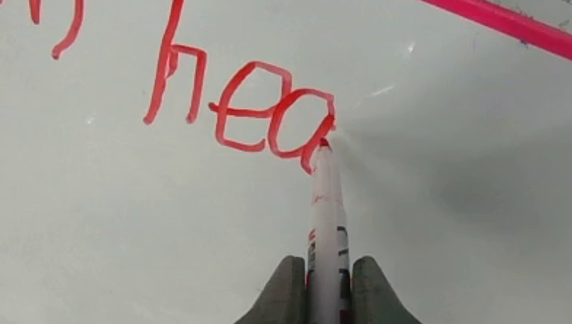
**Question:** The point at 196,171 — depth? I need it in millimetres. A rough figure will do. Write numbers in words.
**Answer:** two hundred thirty-one millimetres

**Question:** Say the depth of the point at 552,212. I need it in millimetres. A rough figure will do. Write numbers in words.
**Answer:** one hundred eighty-nine millimetres

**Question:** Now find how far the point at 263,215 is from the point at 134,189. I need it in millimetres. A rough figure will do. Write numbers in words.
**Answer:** fifty-three millimetres

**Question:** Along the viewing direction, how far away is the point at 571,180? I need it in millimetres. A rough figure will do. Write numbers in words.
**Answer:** one hundred eighty-three millimetres

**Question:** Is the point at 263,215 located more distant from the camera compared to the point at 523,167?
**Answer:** yes

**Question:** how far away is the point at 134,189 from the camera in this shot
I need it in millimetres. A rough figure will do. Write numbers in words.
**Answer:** two hundred forty-six millimetres

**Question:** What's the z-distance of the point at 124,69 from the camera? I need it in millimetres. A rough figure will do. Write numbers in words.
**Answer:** two hundred twenty-two millimetres

